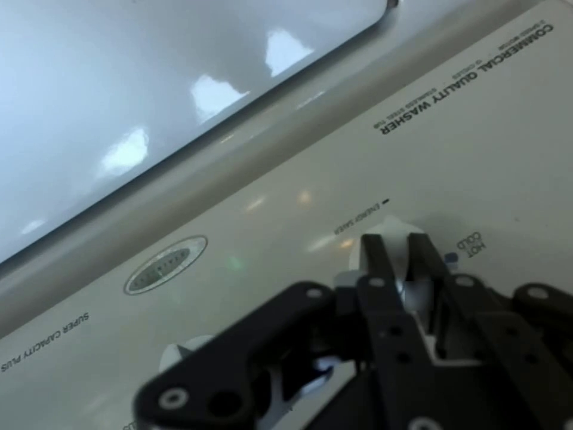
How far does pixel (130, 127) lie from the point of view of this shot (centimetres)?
23.0 cm, roughly.
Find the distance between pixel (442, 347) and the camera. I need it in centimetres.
12.7 cm, roughly.
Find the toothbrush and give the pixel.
I can't tell, because I don't see any toothbrush.
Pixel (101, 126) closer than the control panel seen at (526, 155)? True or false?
False
